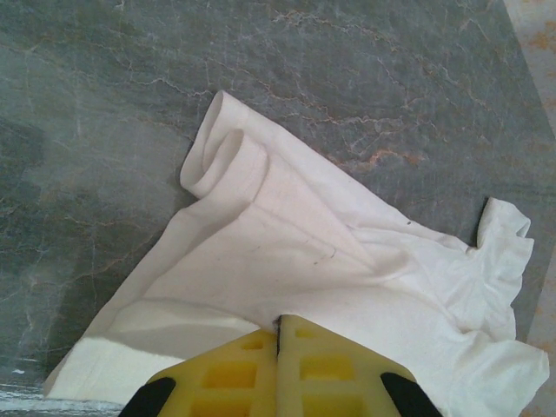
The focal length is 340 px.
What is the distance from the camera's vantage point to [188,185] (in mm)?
198

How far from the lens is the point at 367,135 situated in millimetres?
292

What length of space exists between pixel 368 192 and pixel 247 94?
0.138 metres

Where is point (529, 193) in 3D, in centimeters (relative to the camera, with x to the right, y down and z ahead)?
(43.1, -2.7, 57.0)

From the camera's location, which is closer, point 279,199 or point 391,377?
point 391,377

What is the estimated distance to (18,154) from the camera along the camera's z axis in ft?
0.493

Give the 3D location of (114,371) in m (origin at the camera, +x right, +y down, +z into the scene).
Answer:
(-0.084, 0.085, 0.178)

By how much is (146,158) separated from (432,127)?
29.4cm

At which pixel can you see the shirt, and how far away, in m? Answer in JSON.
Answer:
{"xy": [304, 252], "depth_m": 0.244}

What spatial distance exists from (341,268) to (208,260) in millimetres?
116

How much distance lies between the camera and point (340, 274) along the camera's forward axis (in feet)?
0.895

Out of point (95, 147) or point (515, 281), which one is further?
point (515, 281)

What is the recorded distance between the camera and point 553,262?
2.463ft

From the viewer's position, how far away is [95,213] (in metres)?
0.173

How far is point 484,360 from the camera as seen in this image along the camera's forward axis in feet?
1.547

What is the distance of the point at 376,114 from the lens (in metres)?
0.296

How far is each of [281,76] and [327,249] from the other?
0.419 feet

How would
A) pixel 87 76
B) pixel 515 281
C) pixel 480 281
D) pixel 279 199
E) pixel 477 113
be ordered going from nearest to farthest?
1. pixel 87 76
2. pixel 279 199
3. pixel 477 113
4. pixel 480 281
5. pixel 515 281
